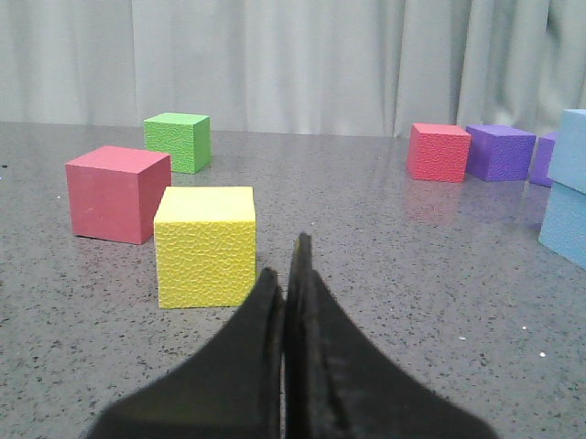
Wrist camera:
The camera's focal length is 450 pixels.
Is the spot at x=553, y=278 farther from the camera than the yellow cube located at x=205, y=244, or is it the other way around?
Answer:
spot at x=553, y=278
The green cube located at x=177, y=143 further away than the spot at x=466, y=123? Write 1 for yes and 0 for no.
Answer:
0
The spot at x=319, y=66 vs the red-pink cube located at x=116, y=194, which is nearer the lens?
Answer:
red-pink cube located at x=116, y=194
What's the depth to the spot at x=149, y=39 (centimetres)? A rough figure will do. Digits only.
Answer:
72
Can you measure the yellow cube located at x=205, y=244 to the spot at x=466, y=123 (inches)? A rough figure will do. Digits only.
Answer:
26
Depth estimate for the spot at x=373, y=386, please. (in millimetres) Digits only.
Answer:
67
